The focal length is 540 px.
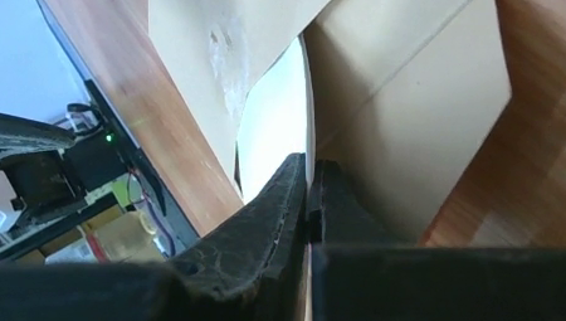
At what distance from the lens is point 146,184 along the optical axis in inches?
25.58

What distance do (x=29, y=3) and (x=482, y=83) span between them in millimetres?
871

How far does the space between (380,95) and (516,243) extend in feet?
0.138

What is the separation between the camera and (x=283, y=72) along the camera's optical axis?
146 mm

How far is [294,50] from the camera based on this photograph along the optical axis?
0.448 feet

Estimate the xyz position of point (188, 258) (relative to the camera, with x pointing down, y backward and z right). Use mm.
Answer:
(14, -82, -14)

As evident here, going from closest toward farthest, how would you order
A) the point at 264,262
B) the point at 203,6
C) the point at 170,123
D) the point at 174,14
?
the point at 264,262
the point at 203,6
the point at 174,14
the point at 170,123

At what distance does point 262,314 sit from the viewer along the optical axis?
6.3 cm

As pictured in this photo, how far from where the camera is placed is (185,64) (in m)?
0.252

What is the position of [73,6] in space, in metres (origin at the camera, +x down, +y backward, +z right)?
(-0.144, -0.511, -0.195)

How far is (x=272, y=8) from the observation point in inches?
5.54

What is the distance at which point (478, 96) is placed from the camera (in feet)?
0.302

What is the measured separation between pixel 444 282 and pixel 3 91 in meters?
0.998

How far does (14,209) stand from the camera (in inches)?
23.25

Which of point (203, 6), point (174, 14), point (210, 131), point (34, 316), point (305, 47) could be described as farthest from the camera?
point (210, 131)

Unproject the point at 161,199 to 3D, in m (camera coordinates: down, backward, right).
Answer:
(0.043, -0.641, -0.137)

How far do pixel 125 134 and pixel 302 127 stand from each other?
54.6 cm

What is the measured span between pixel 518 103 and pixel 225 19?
0.368 ft

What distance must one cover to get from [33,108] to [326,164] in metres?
0.950

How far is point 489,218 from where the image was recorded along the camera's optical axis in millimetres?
113

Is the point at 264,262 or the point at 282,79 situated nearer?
the point at 264,262

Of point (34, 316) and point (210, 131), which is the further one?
point (210, 131)

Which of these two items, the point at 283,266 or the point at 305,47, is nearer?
the point at 283,266
